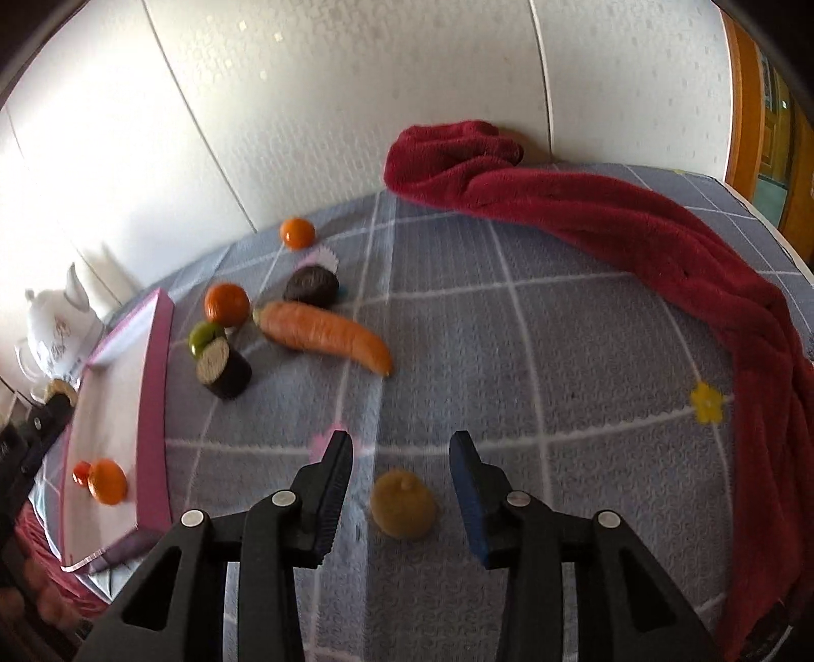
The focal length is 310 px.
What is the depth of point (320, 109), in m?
0.25
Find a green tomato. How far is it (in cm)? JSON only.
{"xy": [204, 332], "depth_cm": 20.6}
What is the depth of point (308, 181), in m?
0.32
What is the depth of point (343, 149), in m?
0.29
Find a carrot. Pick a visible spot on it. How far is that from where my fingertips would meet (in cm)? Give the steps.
Where the fingertips would meet: pixel (402, 441), depth ≈ 12.9 cm
Carrot: pixel (303, 327), depth ≈ 18.3 cm
Ahead = object depth − fingertip depth = 18.3 − 12.9 = 5.4 cm
Right of the fingertips ≈ -5.9 cm
Down from the fingertips ≈ -5.3 cm
Total distance = √(ahead² + right² + down²) = √(5.4² + (-5.9)² + (-5.3)²) = 9.6 cm
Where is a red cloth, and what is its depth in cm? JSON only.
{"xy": [453, 166], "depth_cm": 22.0}
